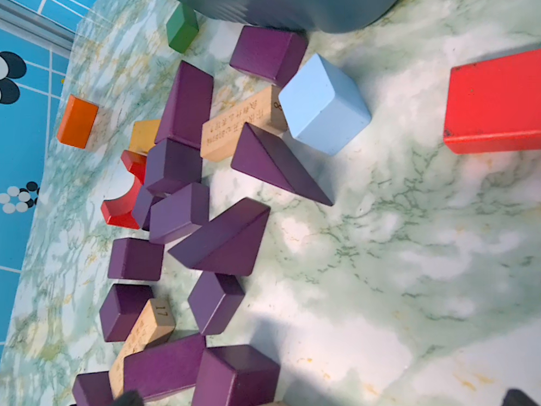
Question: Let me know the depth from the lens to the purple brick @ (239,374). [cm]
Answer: 17.0 cm

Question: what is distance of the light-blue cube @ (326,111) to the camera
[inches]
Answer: 6.6 in

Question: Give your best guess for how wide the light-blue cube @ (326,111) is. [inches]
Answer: 1.6 in

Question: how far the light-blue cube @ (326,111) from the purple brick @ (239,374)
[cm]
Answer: 12.1 cm

